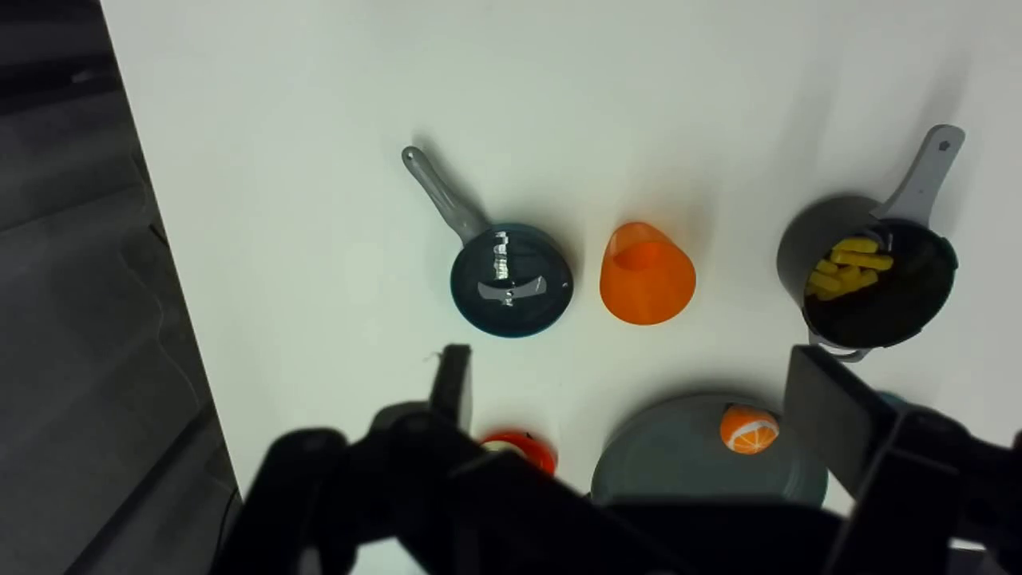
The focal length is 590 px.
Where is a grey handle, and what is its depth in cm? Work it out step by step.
Position in the image: (463, 218)
Edge pixels: (407, 147), (478, 236)
Apparent size = √((478 - 407)² + (236 - 147)²) = 114 px
Physical size ≈ 9.9 cm
Distance = focal length × physical size / apparent size = 590 × 9.9 / 114 = 51.2 cm
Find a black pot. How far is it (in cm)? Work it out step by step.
Position in the image: (867, 320)
Edge pixels: (860, 195), (936, 314)
Apparent size = √((936 - 860)² + (314 - 195)²) = 141 px
Physical size ≈ 11.5 cm
Distance = focal length × physical size / apparent size = 590 × 11.5 / 141 = 48.1 cm
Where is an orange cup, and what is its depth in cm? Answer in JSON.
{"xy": [647, 274], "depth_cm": 55.4}
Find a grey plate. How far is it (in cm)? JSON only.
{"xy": [665, 460], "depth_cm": 67.1}
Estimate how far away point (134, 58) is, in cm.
50.6
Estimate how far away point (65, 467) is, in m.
1.185
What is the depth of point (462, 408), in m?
0.131
